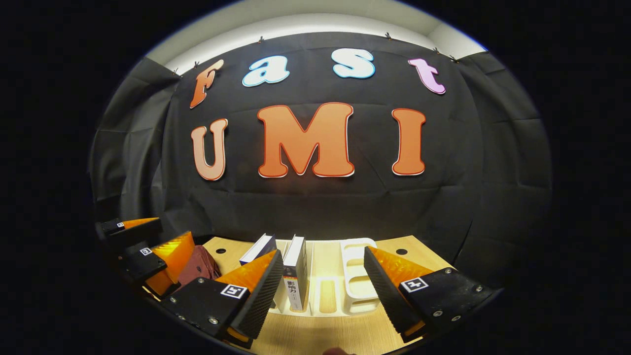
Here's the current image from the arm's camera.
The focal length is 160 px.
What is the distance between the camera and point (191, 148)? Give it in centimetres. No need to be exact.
60cm
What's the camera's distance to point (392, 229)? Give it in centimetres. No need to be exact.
65cm
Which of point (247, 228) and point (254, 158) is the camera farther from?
point (247, 228)
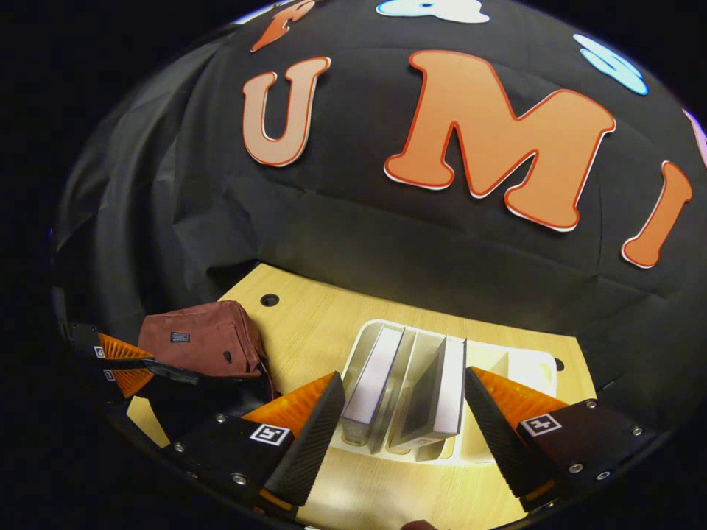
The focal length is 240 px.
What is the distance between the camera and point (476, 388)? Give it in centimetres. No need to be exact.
10cm
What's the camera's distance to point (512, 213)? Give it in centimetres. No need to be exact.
33cm
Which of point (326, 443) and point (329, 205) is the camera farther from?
point (329, 205)
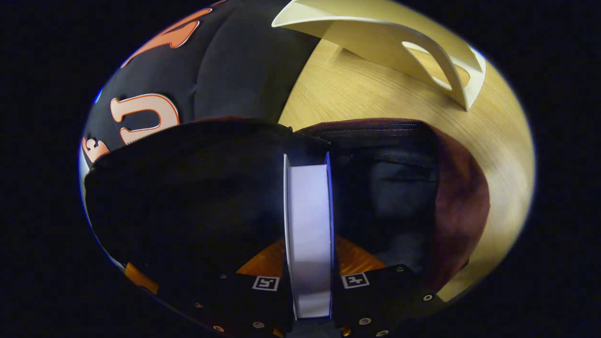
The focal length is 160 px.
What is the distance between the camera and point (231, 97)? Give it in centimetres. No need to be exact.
39cm
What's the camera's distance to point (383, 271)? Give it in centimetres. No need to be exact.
6cm
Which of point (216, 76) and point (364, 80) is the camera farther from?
point (216, 76)
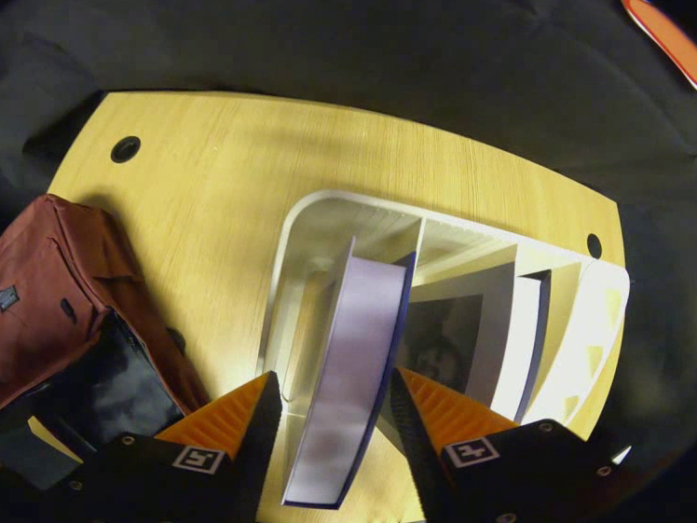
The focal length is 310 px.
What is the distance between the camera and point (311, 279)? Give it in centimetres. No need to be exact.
34cm
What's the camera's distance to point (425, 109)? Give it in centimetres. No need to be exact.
36cm
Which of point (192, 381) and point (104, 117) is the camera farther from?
point (104, 117)
